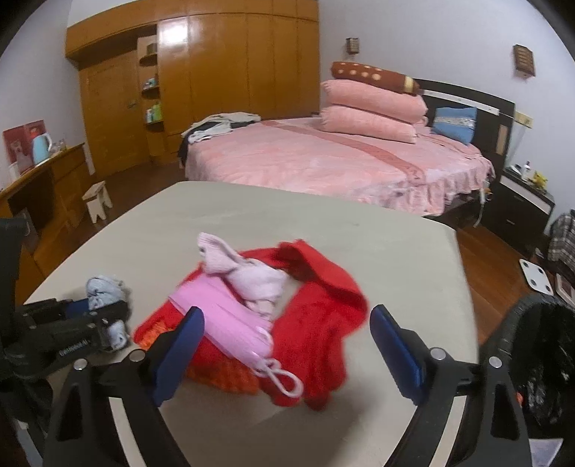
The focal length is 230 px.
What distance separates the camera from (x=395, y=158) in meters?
0.849

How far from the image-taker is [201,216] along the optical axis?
1.144ft

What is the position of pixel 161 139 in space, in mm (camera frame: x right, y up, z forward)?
(-1707, 1307, 2590)

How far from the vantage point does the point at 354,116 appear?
3.820ft

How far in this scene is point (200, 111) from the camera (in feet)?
8.289

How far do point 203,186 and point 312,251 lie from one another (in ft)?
1.128

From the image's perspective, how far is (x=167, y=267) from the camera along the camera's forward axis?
24.8 cm

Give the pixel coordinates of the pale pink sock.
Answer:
(246,274)

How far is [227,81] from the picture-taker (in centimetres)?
246.4

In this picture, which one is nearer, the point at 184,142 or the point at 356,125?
the point at 356,125

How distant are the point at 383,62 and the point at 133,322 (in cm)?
299.7

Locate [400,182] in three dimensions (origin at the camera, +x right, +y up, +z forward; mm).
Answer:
(397, 184, 718)

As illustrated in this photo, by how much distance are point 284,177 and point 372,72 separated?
1.011 meters

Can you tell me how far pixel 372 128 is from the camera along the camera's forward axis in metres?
1.155

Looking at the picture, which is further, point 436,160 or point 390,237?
point 436,160

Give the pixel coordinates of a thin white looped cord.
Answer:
[283,378]

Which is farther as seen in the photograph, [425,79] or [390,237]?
[425,79]

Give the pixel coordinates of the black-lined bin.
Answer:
(543, 348)

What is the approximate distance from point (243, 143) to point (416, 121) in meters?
1.015

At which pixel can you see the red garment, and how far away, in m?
(320,304), 0.184 m

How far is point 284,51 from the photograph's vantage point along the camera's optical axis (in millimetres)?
2533
